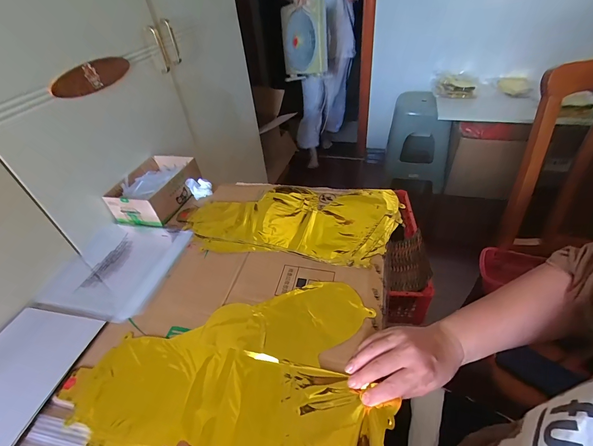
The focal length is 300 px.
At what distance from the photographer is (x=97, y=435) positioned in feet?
1.16

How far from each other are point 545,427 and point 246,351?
0.32 metres

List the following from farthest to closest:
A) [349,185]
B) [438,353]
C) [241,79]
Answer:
[349,185], [241,79], [438,353]

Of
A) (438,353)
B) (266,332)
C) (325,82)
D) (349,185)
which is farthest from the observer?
(349,185)

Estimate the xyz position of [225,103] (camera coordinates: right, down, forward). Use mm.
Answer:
(-298, -501, 1244)

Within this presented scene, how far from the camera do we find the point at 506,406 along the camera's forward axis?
606 millimetres

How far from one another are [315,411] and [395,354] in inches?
4.58

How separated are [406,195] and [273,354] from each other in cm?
86.3

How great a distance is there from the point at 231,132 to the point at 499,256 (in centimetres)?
113.8

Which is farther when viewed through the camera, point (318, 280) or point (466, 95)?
point (466, 95)

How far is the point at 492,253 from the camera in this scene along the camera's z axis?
0.90 m

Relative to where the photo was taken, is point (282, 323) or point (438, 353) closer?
point (438, 353)

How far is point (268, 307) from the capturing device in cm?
46.2

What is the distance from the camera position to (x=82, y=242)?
60.9cm

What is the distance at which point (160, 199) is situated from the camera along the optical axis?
0.64 m

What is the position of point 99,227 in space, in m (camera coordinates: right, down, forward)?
(-0.424, 0.010, 0.638)

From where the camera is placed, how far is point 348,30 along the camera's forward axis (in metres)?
2.16

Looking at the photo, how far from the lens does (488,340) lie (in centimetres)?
36.5

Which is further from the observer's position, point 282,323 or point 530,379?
point 530,379

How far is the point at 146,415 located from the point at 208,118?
1.12 m

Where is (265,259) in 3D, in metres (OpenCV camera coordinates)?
(-0.056, 0.065, 0.532)

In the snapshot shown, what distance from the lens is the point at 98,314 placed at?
484 millimetres

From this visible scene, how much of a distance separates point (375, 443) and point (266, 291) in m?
0.25
